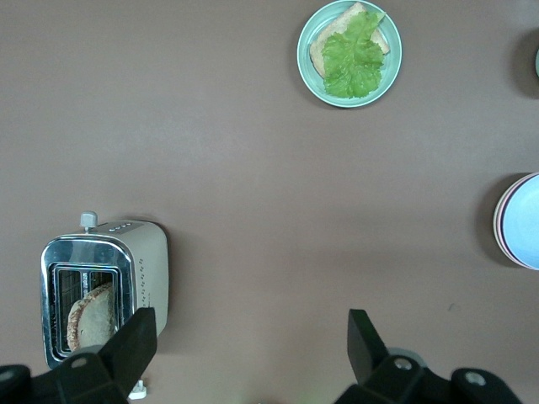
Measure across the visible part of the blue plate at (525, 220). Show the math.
True size ≈ 14.4 cm
Opposite edges: (520, 185), (520, 260)
Size in pixels = 260 − 185 = 75 px
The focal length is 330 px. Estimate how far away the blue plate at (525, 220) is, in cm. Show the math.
Depth = focal length × true size / size in pixels = 330 × 14.4 / 75 = 63.4 cm
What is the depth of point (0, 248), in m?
0.690
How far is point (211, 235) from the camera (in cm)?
67.9
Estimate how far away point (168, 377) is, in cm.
71.9
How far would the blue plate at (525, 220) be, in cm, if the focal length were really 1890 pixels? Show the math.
Depth = focal length × true size / size in pixels = 1890 × 14.4 / 75 = 362.9 cm
